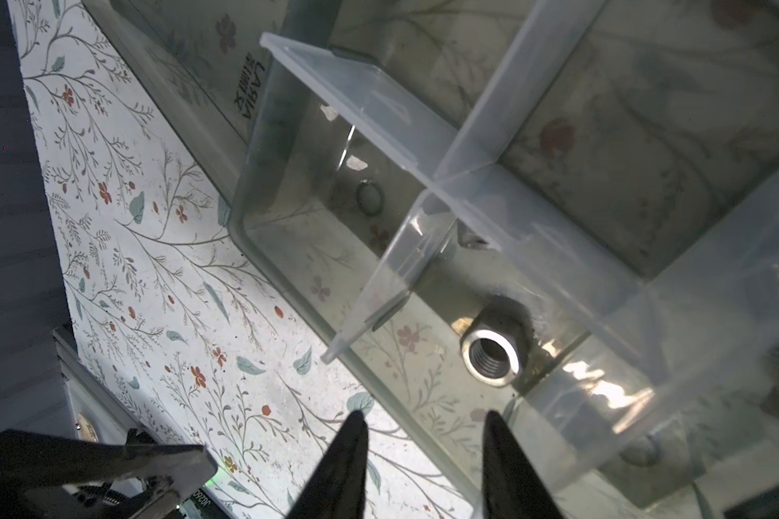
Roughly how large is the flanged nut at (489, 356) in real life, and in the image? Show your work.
Physical size ≈ 2.7 cm
Edges: (474, 377), (516, 321)
Size in pixels = √((516 - 474)² + (377 - 321)²) = 70 px
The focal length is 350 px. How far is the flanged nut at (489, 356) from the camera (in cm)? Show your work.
Distance = focal length · physical size / size in pixels = 350 · 2.7 / 70 = 13.5 cm
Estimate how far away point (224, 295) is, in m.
0.244
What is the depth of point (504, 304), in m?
0.144
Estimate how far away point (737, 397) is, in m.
0.112
